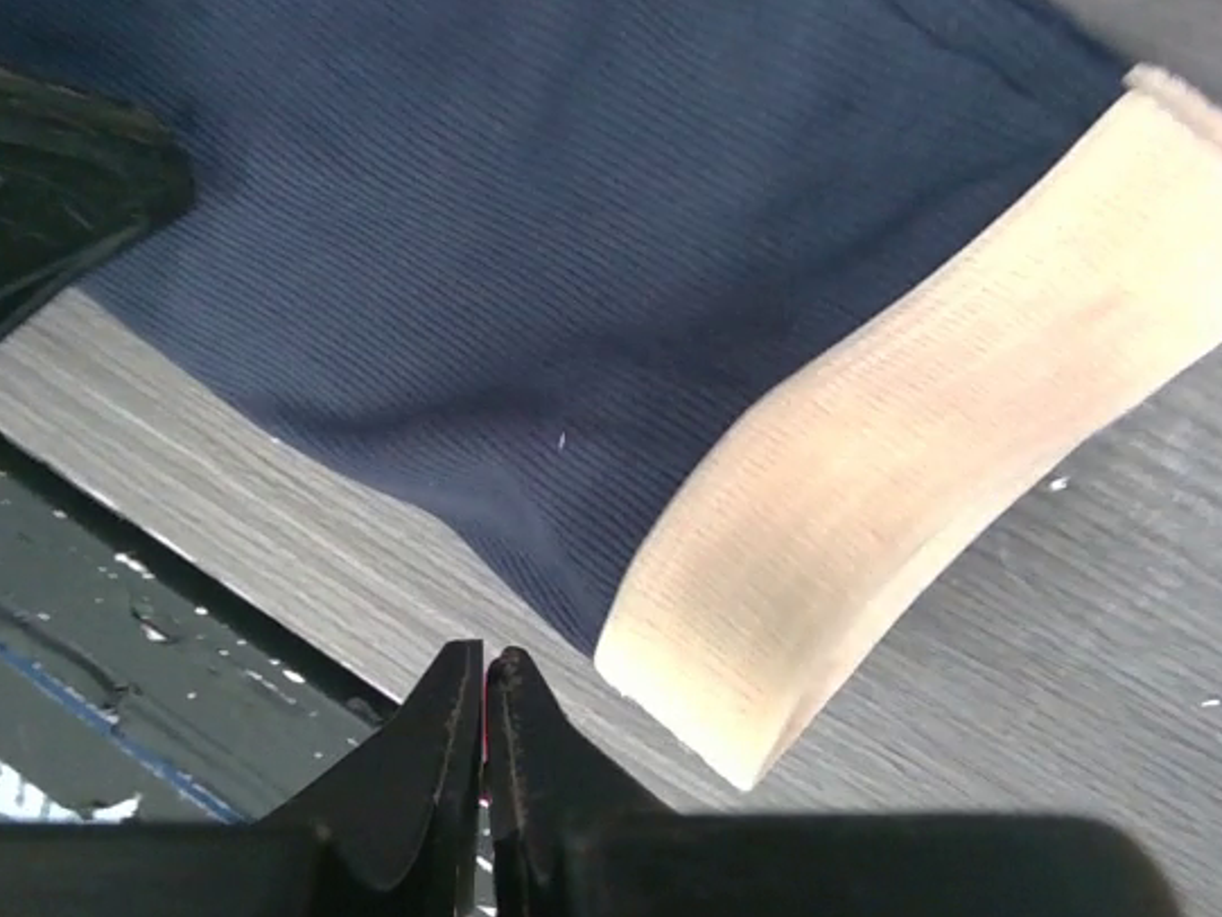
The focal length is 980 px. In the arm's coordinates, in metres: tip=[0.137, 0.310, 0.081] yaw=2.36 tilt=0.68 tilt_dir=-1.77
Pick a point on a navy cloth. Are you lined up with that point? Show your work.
Navy cloth: pixel (568, 204)
Going straight down, the gripper lands at: (573, 578)
Error right in the picture ≈ -0.008 m
Error up in the picture ≈ 0.068 m
Picture right, in the arm's axes = (cos(yaw), sin(yaw)) = (cos(2.36), sin(2.36)) = (-0.710, 0.704)
Picture up, in the arm's axes = (-sin(yaw), cos(yaw)) = (-0.704, -0.710)
Move = error right × picture right + error up × picture up = -0.008 × (-0.710, 0.704) + 0.068 × (-0.704, -0.710) = (-0.042, -0.054) m
New position = tip + move = (0.137, 0.310) + (-0.042, -0.054) = (0.095, 0.256) m
Distance to move = √((-0.042)² + (-0.054)²) = 0.068 m
Lined up (within 0.02 m)? 0.068 ≥ 0.02, so no
